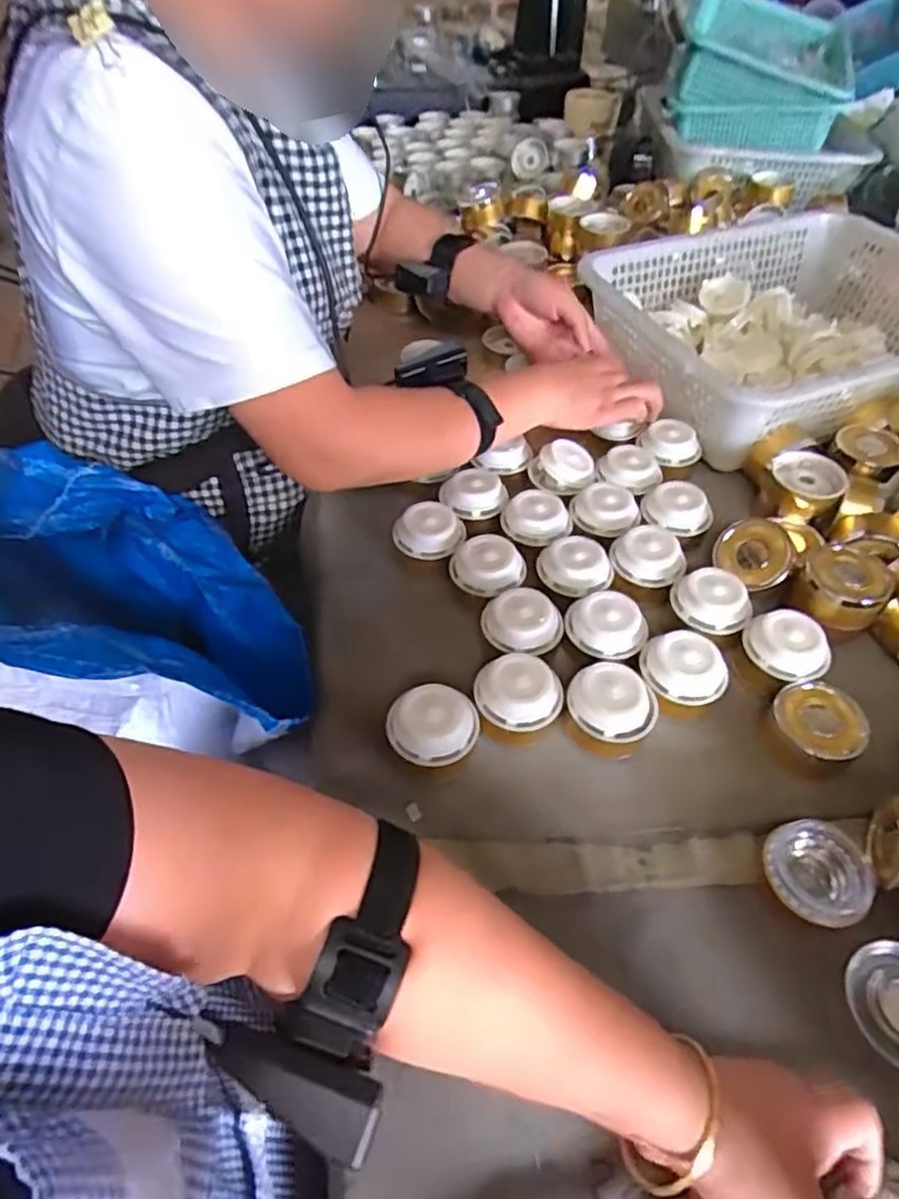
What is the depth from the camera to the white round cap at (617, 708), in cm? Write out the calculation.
Edge pixels: (566, 705), (658, 705)
True size parallel to the image plane: about 6.9 cm
Size in the image = 658 - 566 = 92 px
Focal length: about 690 px
Depth = focal length * true size / size in the image = 690 * 6.9 / 92 = 51.8 cm
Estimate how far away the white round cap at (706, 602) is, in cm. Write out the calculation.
Edge pixels: (669, 601), (751, 601)
True size parallel to the image plane: about 7.0 cm
Size in the image = 751 - 669 = 82 px
Depth = focal length * true size / size in the image = 690 * 7.0 / 82 = 58.9 cm
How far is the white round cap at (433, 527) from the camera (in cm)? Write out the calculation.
Edge pixels: (391, 531), (466, 531)
True size parallel to the image plane: about 7.0 cm
Size in the image = 466 - 391 = 75 px
Depth = focal length * true size / size in the image = 690 * 7.0 / 75 = 64.4 cm
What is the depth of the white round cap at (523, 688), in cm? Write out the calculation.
Edge pixels: (472, 692), (563, 692)
True size parallel to the image plane: about 6.9 cm
Size in the image = 563 - 472 = 91 px
Depth = focal length * true size / size in the image = 690 * 6.9 / 91 = 52.3 cm
